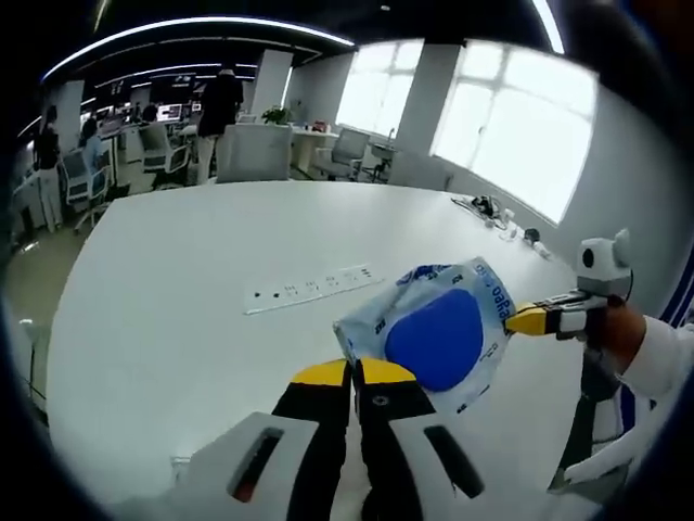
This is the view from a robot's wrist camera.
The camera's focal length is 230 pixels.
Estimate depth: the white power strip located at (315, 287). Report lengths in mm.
~413 millimetres.
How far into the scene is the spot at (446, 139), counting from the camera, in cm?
~232.1 centimetres.
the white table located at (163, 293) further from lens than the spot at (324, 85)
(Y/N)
N.
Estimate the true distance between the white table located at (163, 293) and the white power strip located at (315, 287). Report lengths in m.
~0.286 metres.
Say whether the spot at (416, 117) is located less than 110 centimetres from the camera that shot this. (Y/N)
N.
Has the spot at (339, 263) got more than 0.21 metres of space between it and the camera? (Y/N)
Y.
